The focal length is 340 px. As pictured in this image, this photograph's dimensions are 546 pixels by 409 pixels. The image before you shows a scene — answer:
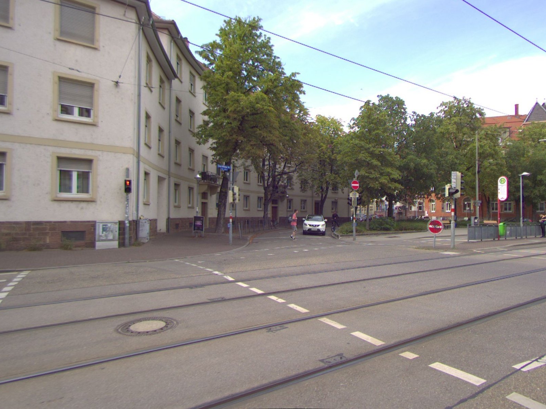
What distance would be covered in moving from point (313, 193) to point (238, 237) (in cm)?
3140

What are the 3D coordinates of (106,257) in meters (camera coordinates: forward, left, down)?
(12.22, 5.81, 1.80)

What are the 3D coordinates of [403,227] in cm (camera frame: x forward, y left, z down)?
(2816, -1121, 191)

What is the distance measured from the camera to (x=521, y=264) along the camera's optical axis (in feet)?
31.2

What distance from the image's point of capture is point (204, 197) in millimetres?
31516

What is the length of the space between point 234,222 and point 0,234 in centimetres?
1990

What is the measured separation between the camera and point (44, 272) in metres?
9.25

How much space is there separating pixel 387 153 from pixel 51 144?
2403 centimetres

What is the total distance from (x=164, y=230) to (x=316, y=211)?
32794 millimetres

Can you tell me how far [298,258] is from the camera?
10.8 m

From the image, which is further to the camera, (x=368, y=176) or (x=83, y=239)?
(x=368, y=176)

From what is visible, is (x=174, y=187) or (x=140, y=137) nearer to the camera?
(x=140, y=137)

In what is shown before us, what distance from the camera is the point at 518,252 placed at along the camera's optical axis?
12271mm

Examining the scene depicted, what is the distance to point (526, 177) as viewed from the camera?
4270 centimetres

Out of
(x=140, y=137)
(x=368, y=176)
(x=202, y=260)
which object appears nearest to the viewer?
(x=202, y=260)

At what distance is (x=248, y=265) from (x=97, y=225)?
25.5 feet

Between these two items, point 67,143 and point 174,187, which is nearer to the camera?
point 67,143

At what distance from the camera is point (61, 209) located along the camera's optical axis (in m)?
13.7

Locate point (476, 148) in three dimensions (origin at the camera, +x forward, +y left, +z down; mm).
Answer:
(37461, -23598, -6222)

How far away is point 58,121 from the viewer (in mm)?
13675

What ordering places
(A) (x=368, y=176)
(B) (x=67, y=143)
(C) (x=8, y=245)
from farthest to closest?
(A) (x=368, y=176) > (B) (x=67, y=143) > (C) (x=8, y=245)

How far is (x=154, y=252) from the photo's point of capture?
13751 millimetres

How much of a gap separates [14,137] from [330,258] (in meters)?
12.2
